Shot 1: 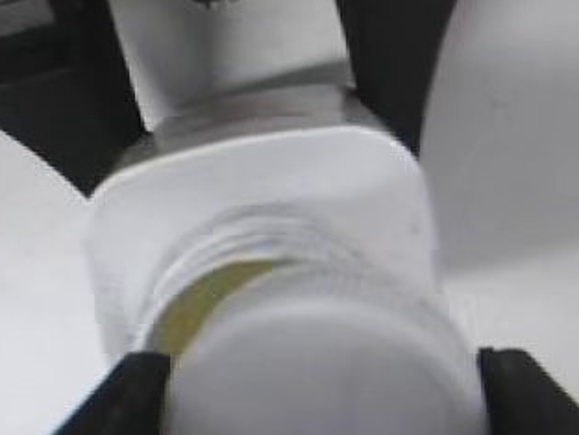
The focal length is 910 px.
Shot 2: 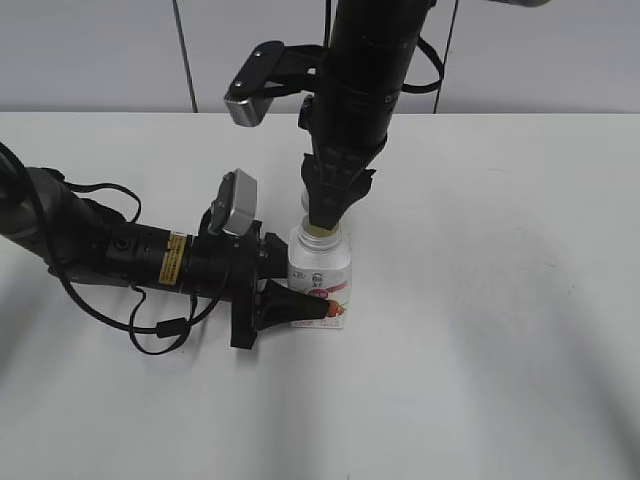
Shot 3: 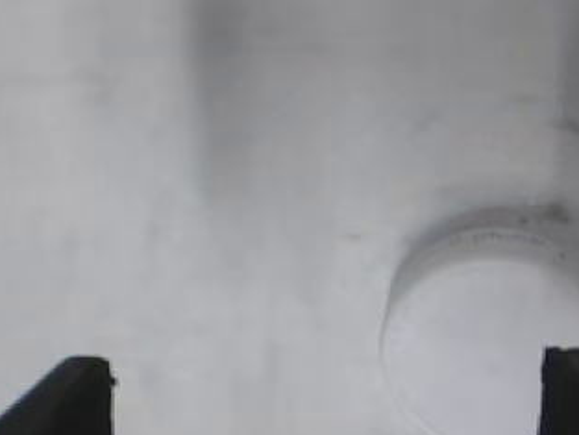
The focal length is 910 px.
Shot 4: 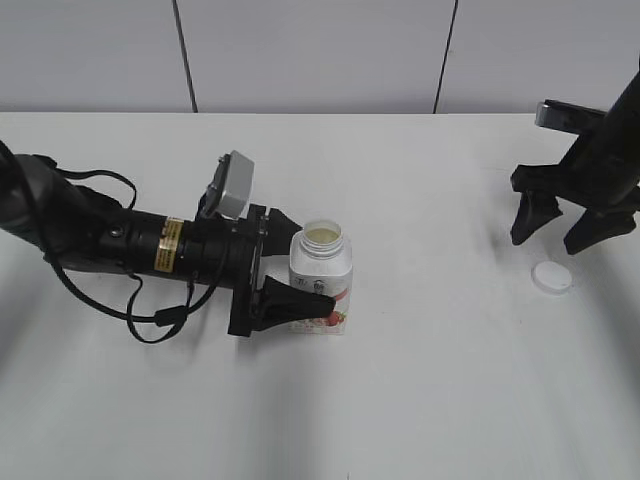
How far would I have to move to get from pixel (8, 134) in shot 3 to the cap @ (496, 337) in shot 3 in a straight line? 3.7 in
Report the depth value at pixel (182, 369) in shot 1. 4.3 in
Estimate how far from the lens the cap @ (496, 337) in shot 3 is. 5.9 in
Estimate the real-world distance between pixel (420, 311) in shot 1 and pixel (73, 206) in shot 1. 6.3 in
